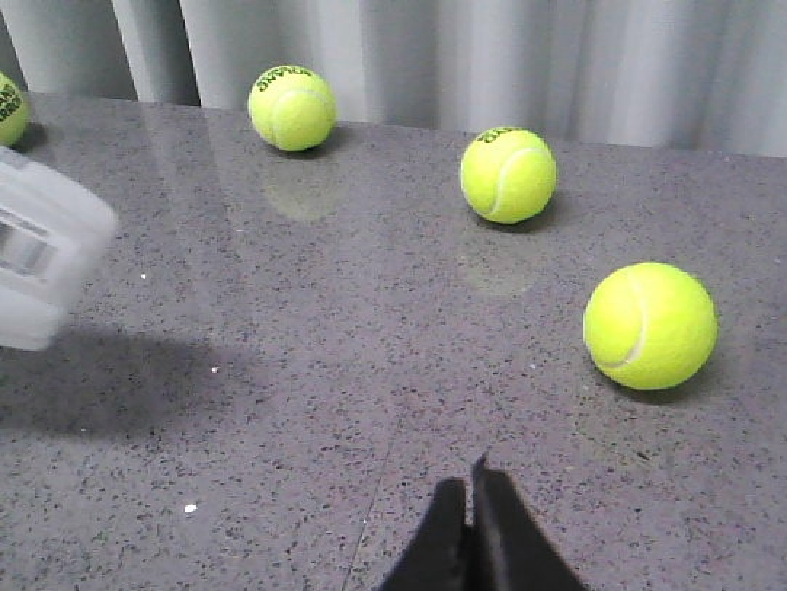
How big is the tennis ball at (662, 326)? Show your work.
Physical size ≈ 6.6 cm
Endpoints: (584, 326), (716, 326)
Apparent size = 716 - 584 = 132 px
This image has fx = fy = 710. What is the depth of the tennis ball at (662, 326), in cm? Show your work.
Depth = focal length · physical size / apparent size = 710 · 6.6 / 132 = 35.5 cm
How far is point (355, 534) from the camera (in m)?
0.31
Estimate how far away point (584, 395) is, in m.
0.39
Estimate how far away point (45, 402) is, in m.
0.37
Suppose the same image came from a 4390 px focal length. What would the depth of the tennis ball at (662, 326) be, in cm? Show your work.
Depth = focal length · physical size / apparent size = 4390 · 6.6 / 132 = 219.5 cm
